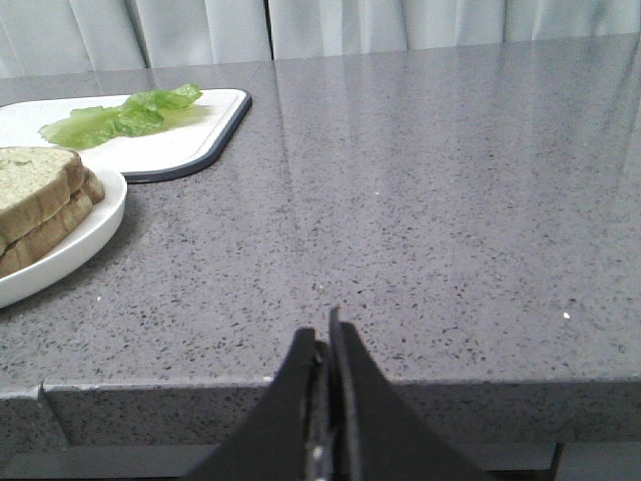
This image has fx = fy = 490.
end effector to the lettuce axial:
35 cm
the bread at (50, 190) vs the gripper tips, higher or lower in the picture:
higher
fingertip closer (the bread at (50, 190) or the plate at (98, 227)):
the plate
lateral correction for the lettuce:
left
